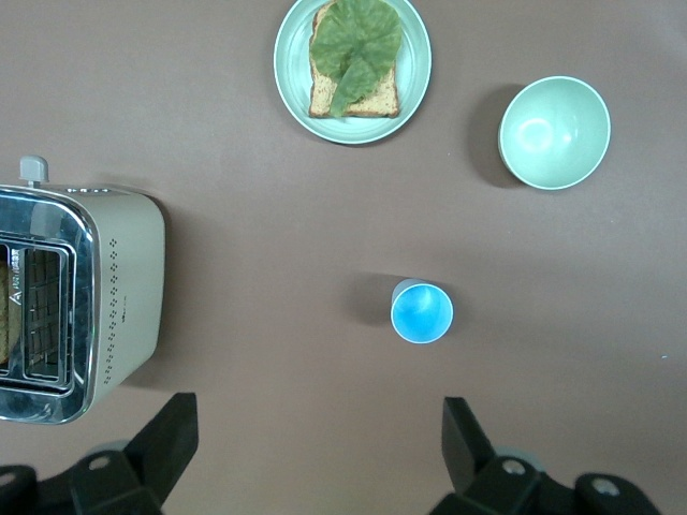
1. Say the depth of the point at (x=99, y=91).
0.554 m
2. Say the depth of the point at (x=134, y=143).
0.565 m
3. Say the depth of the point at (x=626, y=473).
0.644 m
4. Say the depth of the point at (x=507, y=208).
0.577 m
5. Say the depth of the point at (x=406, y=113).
0.542 m
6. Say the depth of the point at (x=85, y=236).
0.407 m
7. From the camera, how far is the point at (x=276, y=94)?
0.554 m
